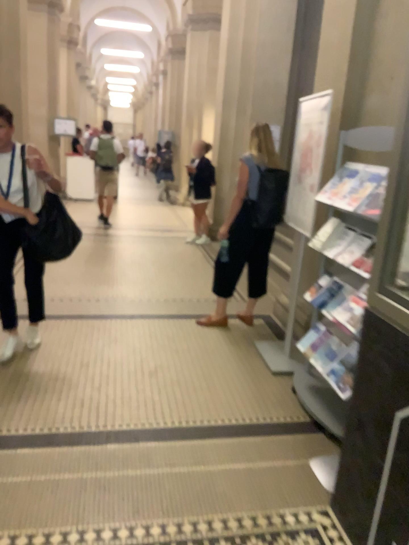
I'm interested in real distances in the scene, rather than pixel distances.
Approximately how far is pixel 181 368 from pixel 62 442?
103cm

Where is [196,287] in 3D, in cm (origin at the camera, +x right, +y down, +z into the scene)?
(-8, 22, 486)

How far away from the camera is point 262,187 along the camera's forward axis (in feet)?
11.7

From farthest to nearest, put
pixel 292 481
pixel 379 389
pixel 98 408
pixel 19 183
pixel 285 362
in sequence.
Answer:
pixel 285 362 > pixel 19 183 > pixel 98 408 > pixel 292 481 > pixel 379 389

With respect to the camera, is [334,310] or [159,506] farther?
[334,310]

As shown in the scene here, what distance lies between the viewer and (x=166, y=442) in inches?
90.9

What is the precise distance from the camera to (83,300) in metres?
4.25

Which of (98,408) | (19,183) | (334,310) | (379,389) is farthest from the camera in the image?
(19,183)

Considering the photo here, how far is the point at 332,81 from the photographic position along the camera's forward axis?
11.1ft

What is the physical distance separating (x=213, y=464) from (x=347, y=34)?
9.49 feet

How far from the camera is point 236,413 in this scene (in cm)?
262

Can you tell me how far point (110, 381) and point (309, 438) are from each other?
122cm

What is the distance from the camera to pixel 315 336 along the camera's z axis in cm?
278

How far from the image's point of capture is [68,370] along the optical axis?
2.95 meters

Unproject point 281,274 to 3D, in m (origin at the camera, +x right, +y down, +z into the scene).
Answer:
(0.78, 0.08, 4.66)

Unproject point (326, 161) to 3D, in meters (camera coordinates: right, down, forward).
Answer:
(0.77, -0.66, 2.90)

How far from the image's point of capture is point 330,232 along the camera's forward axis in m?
2.62

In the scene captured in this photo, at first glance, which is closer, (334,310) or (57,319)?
(334,310)

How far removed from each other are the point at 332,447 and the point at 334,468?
0.65 ft

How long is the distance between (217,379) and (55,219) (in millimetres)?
1463

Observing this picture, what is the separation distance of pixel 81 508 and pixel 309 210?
2041 millimetres

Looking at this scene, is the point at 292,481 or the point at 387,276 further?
the point at 292,481

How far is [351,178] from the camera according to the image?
2.52 meters
